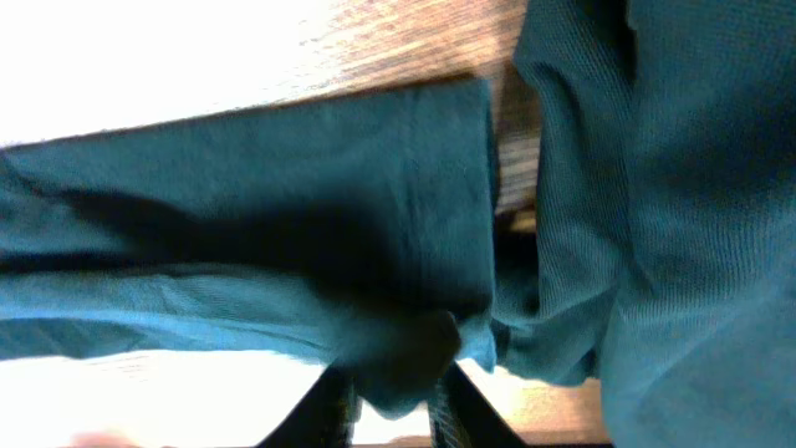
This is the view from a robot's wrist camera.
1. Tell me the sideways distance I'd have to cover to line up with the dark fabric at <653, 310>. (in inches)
right by 3.0 in
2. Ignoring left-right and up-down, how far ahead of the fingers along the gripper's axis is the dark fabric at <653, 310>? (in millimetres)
25 mm
